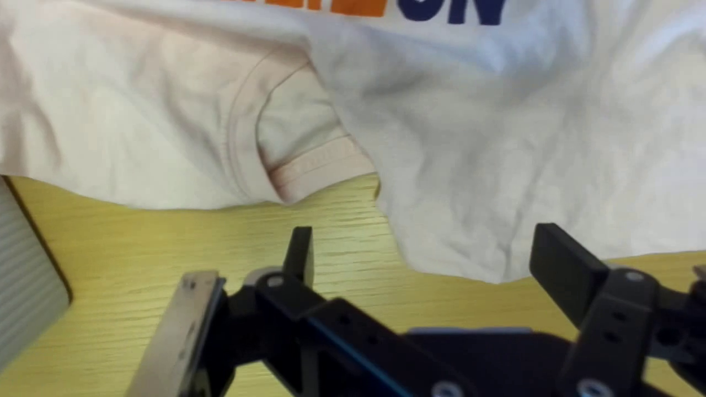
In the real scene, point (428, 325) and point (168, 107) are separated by 21.2 cm, point to point.
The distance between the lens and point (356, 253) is 26.0 cm.
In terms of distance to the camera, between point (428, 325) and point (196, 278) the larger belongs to point (428, 325).
